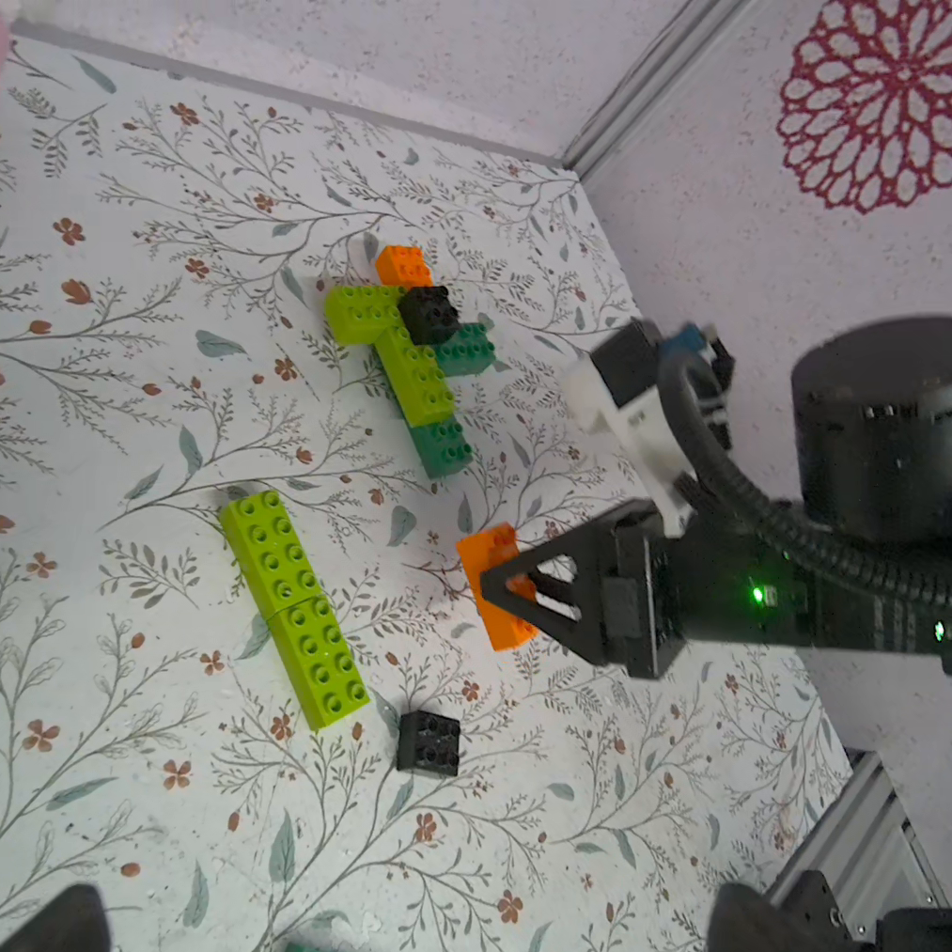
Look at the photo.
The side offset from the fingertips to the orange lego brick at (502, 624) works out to 50 mm to the right.
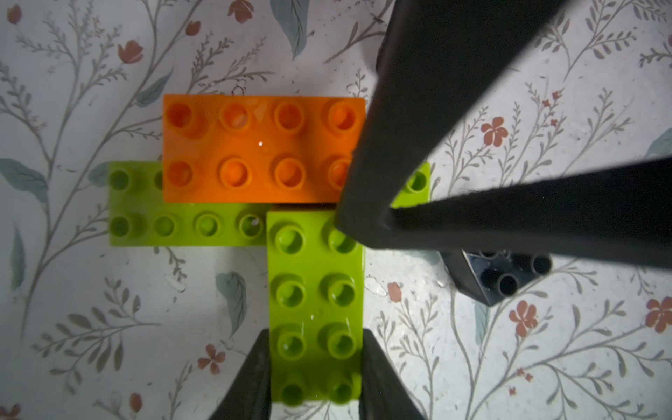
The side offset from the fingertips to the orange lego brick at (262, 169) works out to 17 mm to the left.
